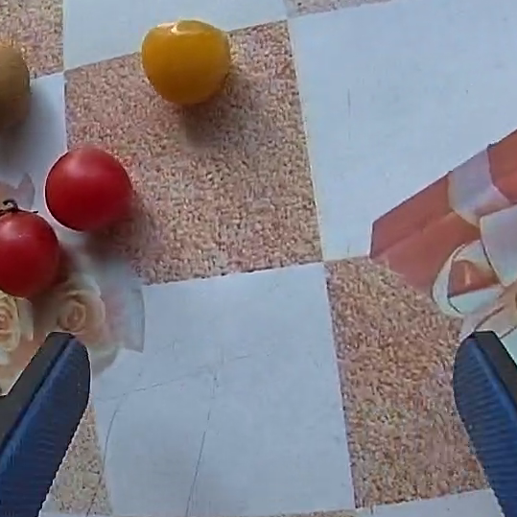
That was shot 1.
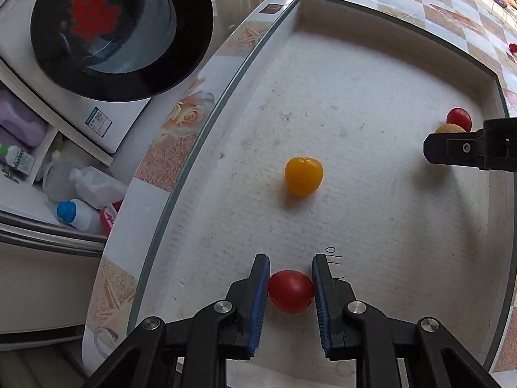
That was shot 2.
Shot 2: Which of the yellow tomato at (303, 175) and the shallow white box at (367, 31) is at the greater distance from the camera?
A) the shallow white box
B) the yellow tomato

A

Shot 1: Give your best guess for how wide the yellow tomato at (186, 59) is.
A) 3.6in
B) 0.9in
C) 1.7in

B

